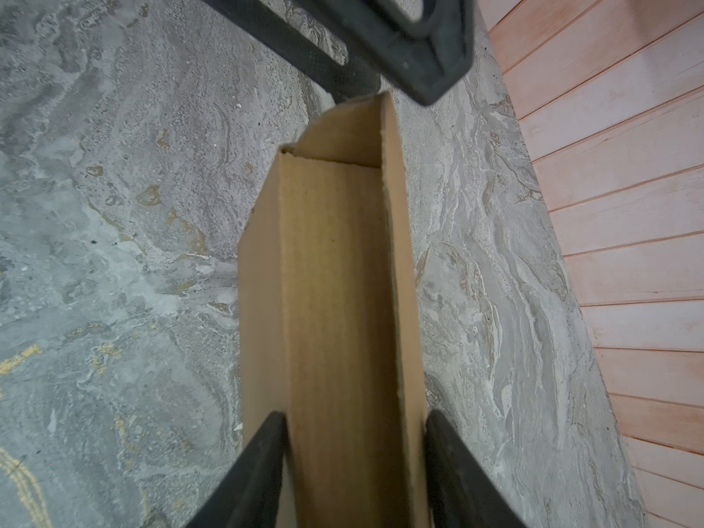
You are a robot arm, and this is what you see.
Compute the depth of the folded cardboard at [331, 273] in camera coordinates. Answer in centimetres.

10.4 centimetres

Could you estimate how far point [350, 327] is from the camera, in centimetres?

10.2 centimetres

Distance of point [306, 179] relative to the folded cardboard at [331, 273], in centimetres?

3.4 centimetres

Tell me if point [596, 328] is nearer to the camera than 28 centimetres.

Nope

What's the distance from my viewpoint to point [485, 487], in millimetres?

64 millimetres

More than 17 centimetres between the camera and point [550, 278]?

Yep

